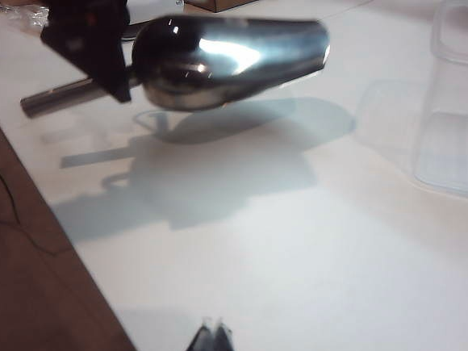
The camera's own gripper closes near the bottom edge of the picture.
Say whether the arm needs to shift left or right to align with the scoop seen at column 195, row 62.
To reach the scoop seen at column 195, row 62, the hand has to go left.
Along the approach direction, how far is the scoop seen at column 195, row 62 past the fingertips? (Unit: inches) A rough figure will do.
The fingertips would come level with the scoop seen at column 195, row 62 after a forward move of 9 in.
